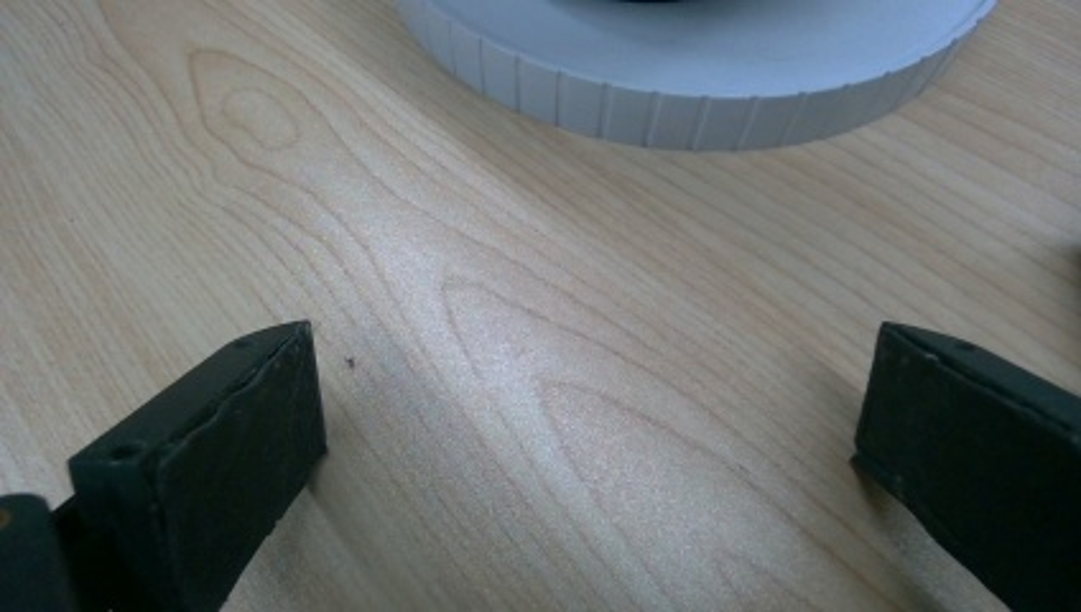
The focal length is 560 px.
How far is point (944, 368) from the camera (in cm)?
6.8
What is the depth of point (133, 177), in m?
0.123
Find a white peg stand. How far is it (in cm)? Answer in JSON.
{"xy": [704, 75], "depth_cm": 11.8}
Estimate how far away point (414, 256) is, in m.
0.113
